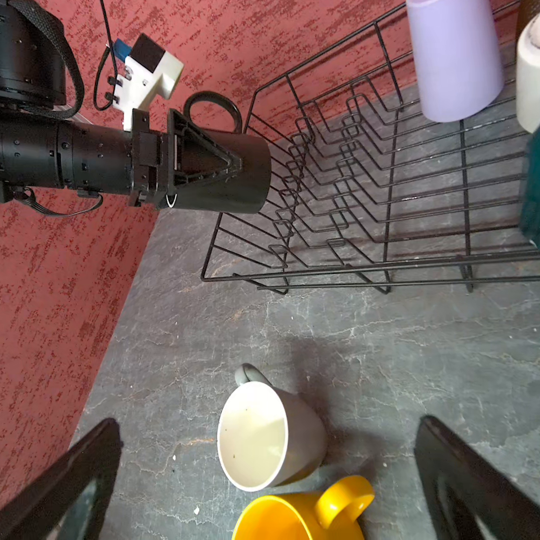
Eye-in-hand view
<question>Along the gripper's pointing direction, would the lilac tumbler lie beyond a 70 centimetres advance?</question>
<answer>No</answer>
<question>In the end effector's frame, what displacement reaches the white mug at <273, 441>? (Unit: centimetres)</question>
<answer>right 1.3, down 21.8, forward 14.6</answer>
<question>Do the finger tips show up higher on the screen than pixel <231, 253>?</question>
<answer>No</answer>
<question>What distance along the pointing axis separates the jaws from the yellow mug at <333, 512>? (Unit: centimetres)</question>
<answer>6.0</answer>
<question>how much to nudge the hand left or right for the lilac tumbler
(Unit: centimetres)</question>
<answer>right 19.9</answer>
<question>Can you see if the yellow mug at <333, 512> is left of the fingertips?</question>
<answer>No</answer>
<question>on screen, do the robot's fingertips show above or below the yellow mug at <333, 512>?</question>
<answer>Above</answer>
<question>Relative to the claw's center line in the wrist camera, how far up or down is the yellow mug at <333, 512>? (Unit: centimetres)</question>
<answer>down 16.7</answer>
